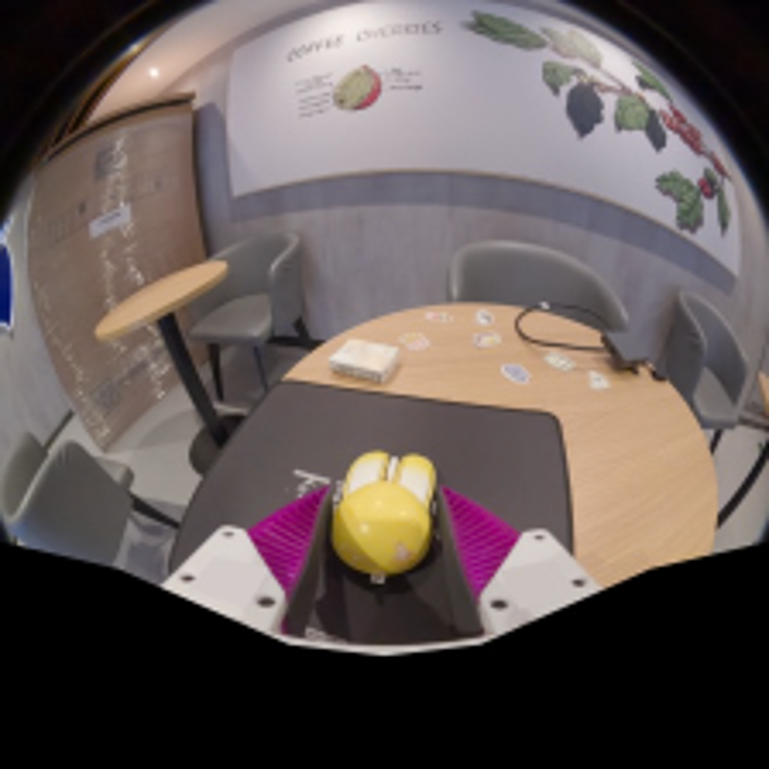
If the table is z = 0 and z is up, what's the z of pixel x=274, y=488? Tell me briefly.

Its height is 0.0 cm.

